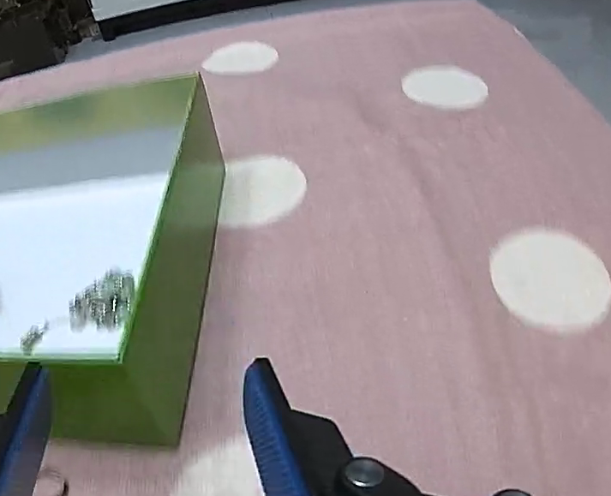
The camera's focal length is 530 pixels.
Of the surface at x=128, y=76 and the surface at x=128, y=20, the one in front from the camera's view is the surface at x=128, y=76.
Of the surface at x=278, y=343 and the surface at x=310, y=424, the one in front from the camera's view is the surface at x=310, y=424.
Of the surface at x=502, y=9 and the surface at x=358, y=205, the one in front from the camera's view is the surface at x=358, y=205.
